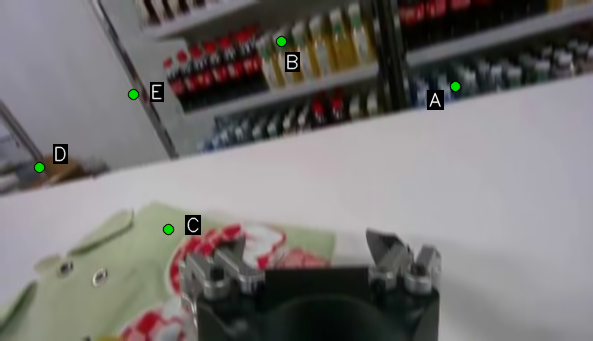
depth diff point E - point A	0.93m
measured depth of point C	0.39m
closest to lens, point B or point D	Point B
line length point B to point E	1.40m
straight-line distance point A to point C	1.13m
